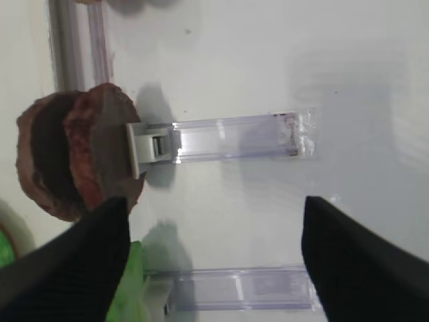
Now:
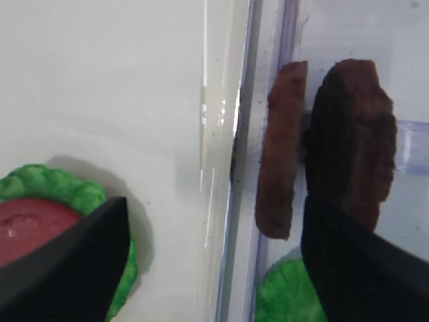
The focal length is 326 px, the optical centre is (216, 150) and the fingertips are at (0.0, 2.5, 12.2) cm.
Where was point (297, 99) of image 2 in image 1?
[30, 117]
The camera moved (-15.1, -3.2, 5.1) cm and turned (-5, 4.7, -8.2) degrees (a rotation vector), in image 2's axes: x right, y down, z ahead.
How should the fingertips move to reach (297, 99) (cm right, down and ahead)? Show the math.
Same point in image 1: (30, 117)
Lens distortion: small
With the camera's turn undone = (30, 117) rotated by (5, -4.7, 8.2) degrees = (-1, 55)
Disparity in x = -1 - 297 = -298 px
Pixels from centre = -1 - 216 = -217 px
Depth = (focal length * move right - pixels from centre * move ahead) / disparity = (326 * (-15.1) - (-217) * 5.1) / (-298) = (-4922.6 - (-1106.7)) / (-298) = -3815.9 / (-298) = 12.8 cm
Right of the camera = (x - centre x) * depth / focal length = (297 - 216) * 12.8 / 326 = 3.2 cm
Down from the camera = (y - centre y) * depth / focal length = (99 - 150) * 12.8 / 326 = -2.0 cm
Offset = (right, down, depth) - fingertips = (3.2, -2.0, 12.8) - (0.0, 2.5, 12.2) = (3.2, -4.5, 0.6) cm
If I closed now, would that point be between the fingertips? no
